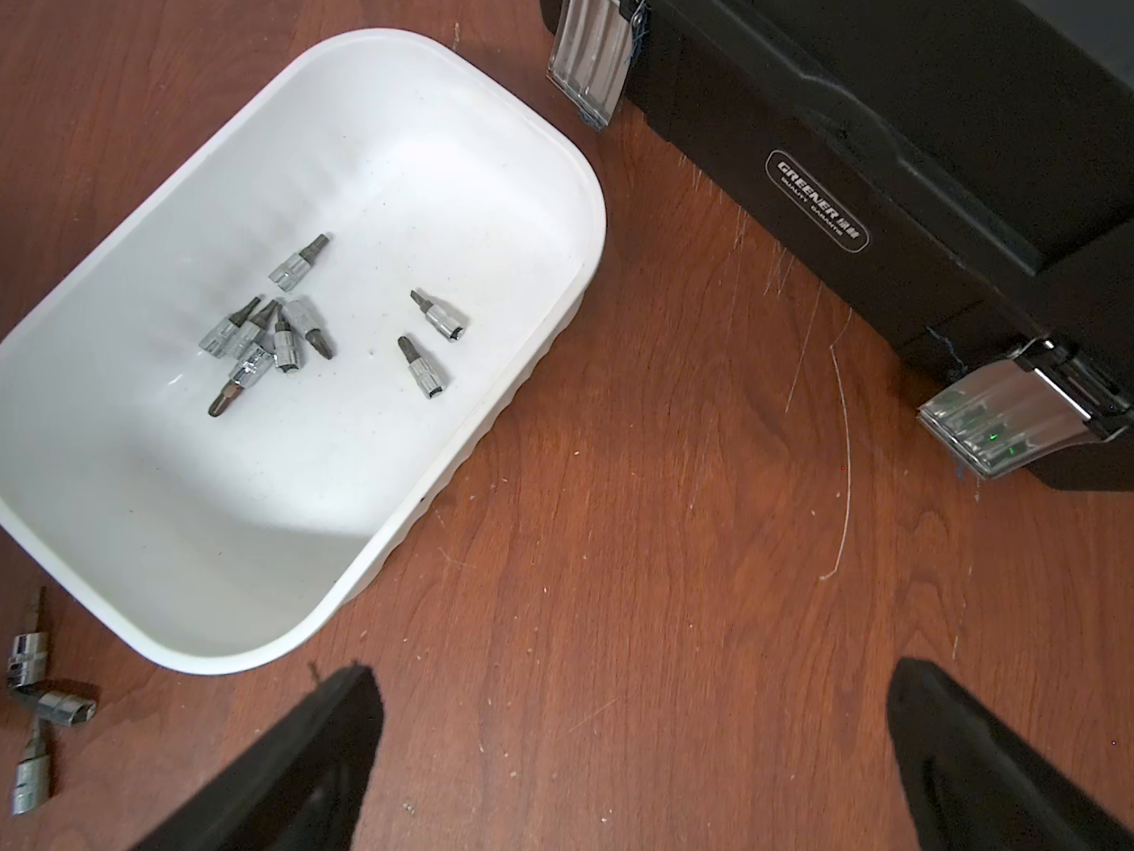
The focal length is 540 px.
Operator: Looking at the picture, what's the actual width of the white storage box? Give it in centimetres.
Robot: 17.1 cm
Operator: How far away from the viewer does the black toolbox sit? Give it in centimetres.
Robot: 15.3 cm
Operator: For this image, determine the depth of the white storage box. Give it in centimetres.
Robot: 25.4 cm
